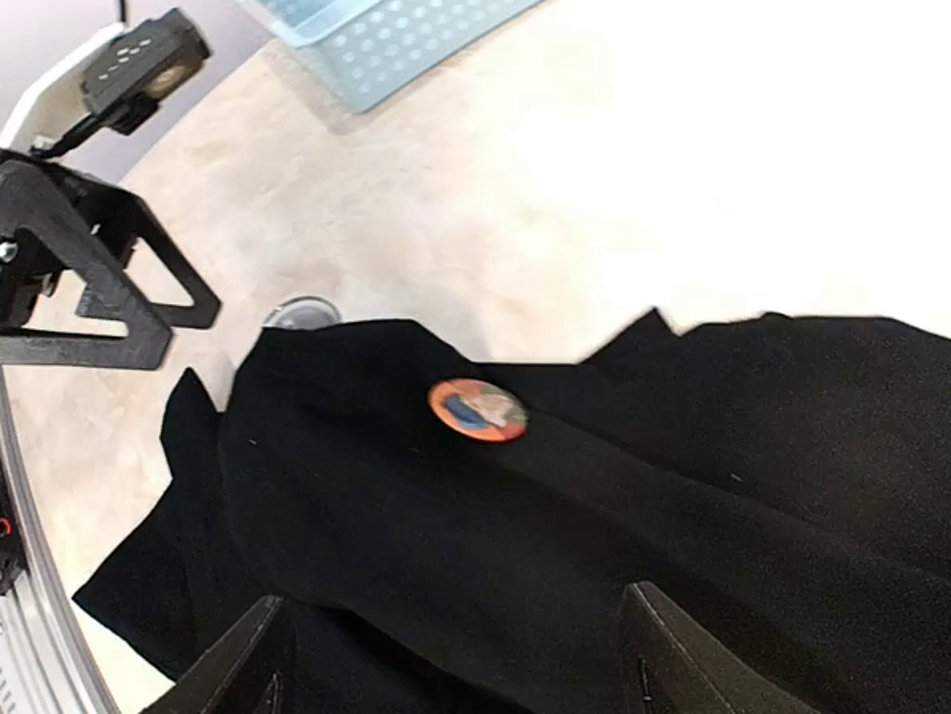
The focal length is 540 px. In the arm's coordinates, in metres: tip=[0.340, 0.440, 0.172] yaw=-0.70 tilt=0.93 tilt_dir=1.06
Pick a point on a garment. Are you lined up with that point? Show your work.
Garment: pixel (754, 467)
Going straight down, the gripper lands at: (525, 600)
Gap right in the image ≈ 0.105 m
Gap up in the image ≈ 0.046 m
Image right, in the arm's axes = (cos(yaw), sin(yaw)) = (cos(-0.70), sin(-0.70)) = (0.765, -0.644)
Image up, in the arm's axes = (-sin(yaw), cos(yaw)) = (0.644, 0.765)
Move = gap right · image right + gap up · image up = 0.105 · (0.765, -0.644) + 0.046 · (0.644, 0.765) = (0.110, -0.032) m
Goal = tip + move = (0.340, 0.440) + (0.110, -0.032) = (0.450, 0.408) m
Length of the move = √(0.110² + (-0.032)²) = 0.115 m
Lined up (within 0.02 m)? 0.115 ≥ 0.02, so no
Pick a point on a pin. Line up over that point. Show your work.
Pin: pixel (478, 408)
Going straight down, the gripper lands at: (525, 600)
Gap right in the image ≈ -0.017 m
Gap up in the image ≈ 0.087 m
Image right, in the arm's axes = (cos(yaw), sin(yaw)) = (cos(-0.70), sin(-0.70)) = (0.765, -0.644)
Image up, in the arm's axes = (-sin(yaw), cos(yaw)) = (0.644, 0.765)
Move = gap right · image right + gap up · image up = -0.017 · (0.765, -0.644) + 0.087 · (0.644, 0.765) = (0.043, 0.078) m
Goal = tip + move = (0.340, 0.440) + (0.043, 0.078) = (0.383, 0.518) m
Length of the move = √(0.043² + 0.078²) = 0.089 m
Lined up already (within 0.02 m)? 0.089 ≥ 0.02, so no
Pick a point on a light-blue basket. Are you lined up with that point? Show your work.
Light-blue basket: pixel (368, 21)
Going straight down, the gripper lands at: (525, 600)
Gap right in the image ≈ -0.064 m
Gap up in the image ≈ 0.336 m
Image right, in the arm's axes = (cos(yaw), sin(yaw)) = (cos(-0.70), sin(-0.70)) = (0.765, -0.644)
Image up, in the arm's axes = (-sin(yaw), cos(yaw)) = (0.644, 0.765)
Move = gap right · image right + gap up · image up = -0.064 · (0.765, -0.644) + 0.336 · (0.644, 0.765) = (0.167, 0.298) m
Goal = tip + move = (0.340, 0.440) + (0.167, 0.298) = (0.507, 0.738) m
Length of the move = √(0.167² + 0.298²) = 0.342 m
Lined up (within 0.02 m)? 0.342 ≥ 0.02, so no
